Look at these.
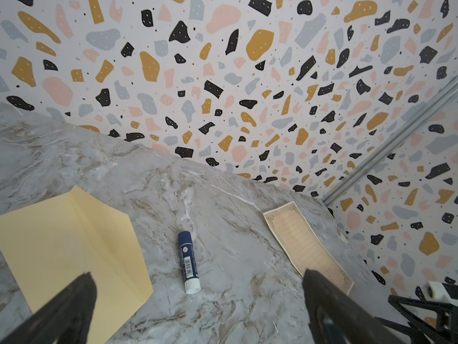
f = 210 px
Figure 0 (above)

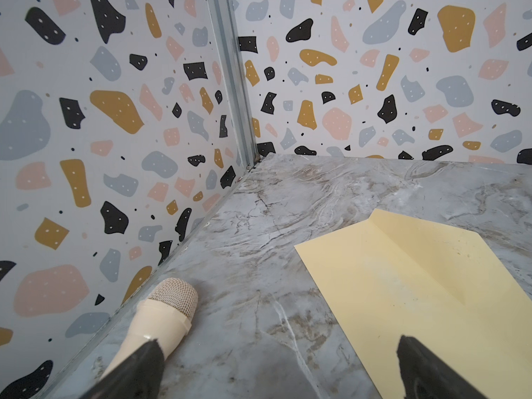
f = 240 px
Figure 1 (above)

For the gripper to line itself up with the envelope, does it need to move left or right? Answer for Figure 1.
right

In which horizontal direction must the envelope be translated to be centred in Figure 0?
right

